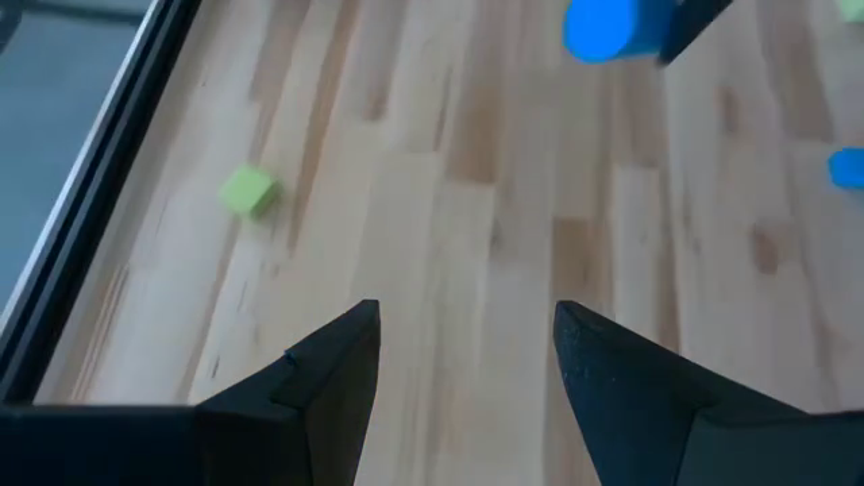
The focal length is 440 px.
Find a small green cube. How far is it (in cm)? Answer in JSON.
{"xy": [247, 195], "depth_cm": 31.0}
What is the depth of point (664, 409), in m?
0.066
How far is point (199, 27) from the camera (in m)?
0.381
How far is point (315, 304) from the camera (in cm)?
29.9
